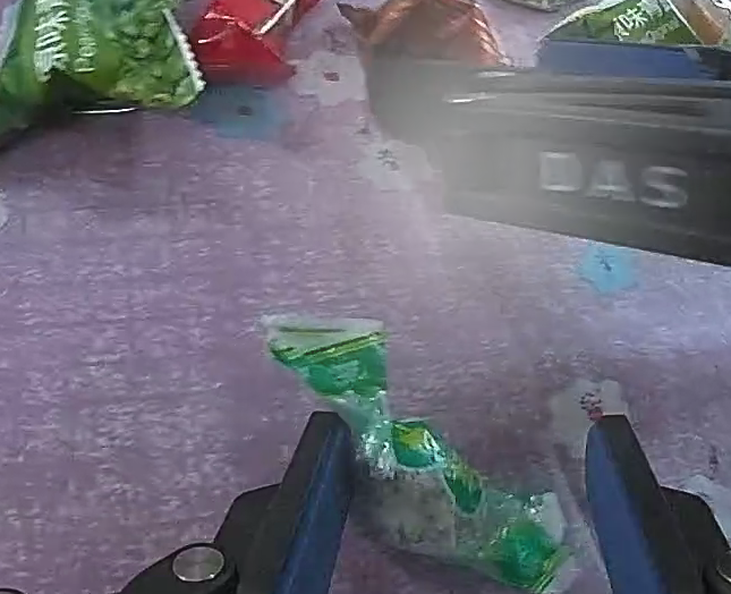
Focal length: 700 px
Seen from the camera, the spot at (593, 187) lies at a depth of 9.8 centimetres.
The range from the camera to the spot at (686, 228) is 9.0 centimetres.
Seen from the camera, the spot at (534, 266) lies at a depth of 17.1 centimetres.
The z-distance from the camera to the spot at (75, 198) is 14.9 centimetres.
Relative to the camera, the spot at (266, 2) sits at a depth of 17.3 centimetres.
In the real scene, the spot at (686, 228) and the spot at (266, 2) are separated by 13.0 centimetres, point to point.
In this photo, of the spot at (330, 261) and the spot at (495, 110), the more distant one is the spot at (330, 261).
